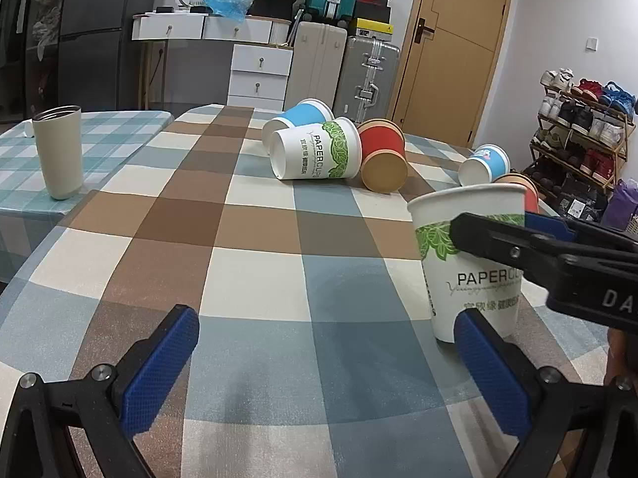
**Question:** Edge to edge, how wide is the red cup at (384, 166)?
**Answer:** 5.3 centimetres.

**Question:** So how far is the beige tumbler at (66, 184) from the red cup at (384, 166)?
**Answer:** 53.5 centimetres.

